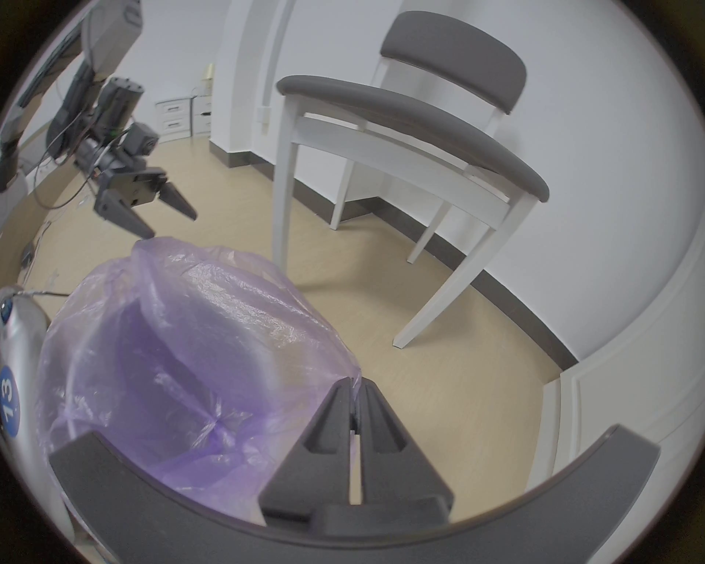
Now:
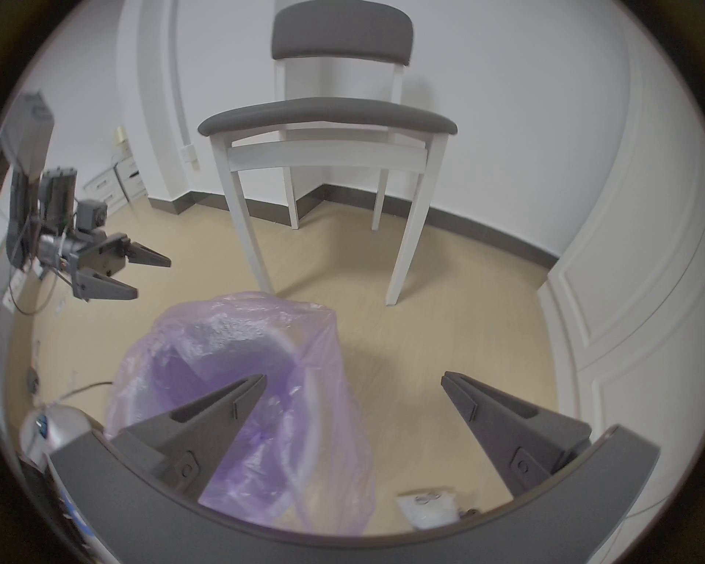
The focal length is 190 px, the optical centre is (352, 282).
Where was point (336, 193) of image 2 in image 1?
[386, 211]
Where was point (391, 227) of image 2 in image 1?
[427, 267]
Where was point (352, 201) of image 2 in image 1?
[399, 224]
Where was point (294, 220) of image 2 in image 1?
[335, 220]
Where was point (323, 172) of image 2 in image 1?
[383, 184]
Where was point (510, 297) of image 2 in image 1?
[516, 384]
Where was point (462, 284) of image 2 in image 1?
[476, 353]
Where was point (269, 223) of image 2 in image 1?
[309, 213]
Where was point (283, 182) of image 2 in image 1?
[340, 177]
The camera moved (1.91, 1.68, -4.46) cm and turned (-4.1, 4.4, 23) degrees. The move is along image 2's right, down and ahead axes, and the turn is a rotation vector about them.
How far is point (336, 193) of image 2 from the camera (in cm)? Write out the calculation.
In image 1: (386, 211)
Lens distortion: small
Without the rotation = (386, 211) rotated by (4.1, -4.4, -23) degrees = (338, 191)
Disparity in x = 338 − 336 = 2 px, too small to triangulate
Depth ≈ 88.2 cm
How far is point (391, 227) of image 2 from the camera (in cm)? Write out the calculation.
In image 1: (427, 267)
Lens distortion: small
Without the rotation = (427, 267) rotated by (4.1, -4.4, -23) degrees = (398, 229)
Disparity in x = 398 − 391 = 7 px, too small to triangulate
Depth ≈ 79.3 cm
